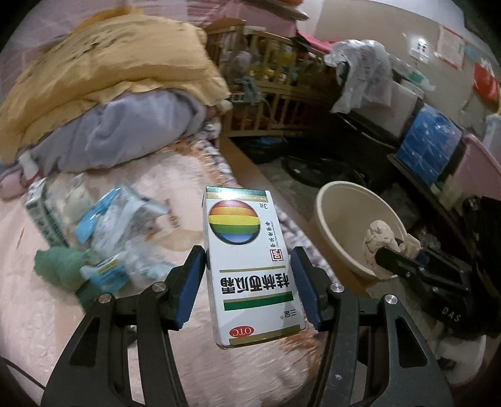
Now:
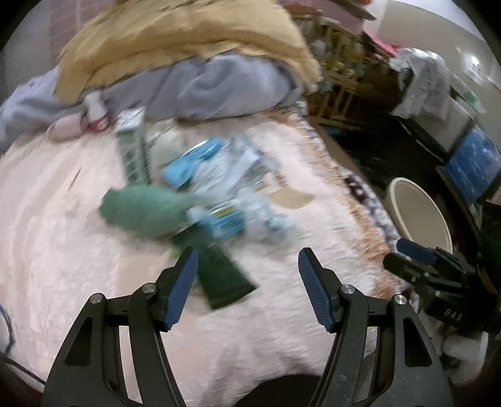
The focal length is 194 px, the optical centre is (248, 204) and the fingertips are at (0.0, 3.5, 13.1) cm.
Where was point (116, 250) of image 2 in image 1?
[51, 302]
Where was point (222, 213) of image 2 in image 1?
[105, 270]
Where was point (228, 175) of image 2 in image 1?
[115, 229]
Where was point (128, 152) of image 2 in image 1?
[39, 221]
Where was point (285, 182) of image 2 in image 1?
[177, 223]
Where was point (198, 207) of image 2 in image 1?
[87, 265]
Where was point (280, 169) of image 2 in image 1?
[174, 210]
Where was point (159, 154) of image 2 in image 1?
[71, 212]
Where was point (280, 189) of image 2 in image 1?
[173, 231]
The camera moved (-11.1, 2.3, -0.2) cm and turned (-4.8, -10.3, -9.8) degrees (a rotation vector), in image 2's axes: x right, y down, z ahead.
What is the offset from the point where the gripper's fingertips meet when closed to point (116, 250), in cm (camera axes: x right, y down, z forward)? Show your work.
In image 1: (51, 302)
Lens distortion: too large to triangulate
Depth ≈ 19.6 cm
Right of the camera ≈ -16.6 cm
Down from the camera ≈ 5.8 cm
From the fingertips = (right, down, depth) − fingertips = (-16.6, 5.8, 19.6) − (0.0, 3.5, 13.1) = (-16.6, 2.3, 6.5) cm
Between the fingers? no
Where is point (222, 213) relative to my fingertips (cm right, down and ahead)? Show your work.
In image 1: (105, 270)
Lens distortion: too large to triangulate
Depth ≈ 19.8 cm
Right of the camera = (x − centre x) × depth / focal length = (222 − 248) × 19.8 / 194 = -2.7 cm
Down from the camera = (y − centre y) × depth / focal length = (213 − 204) × 19.8 / 194 = 0.9 cm
From the fingertips = (right, down, depth) − fingertips = (-2.7, 0.9, 19.8) − (0.0, 3.5, 13.1) = (-2.7, -2.6, 6.7) cm
Between the fingers? no
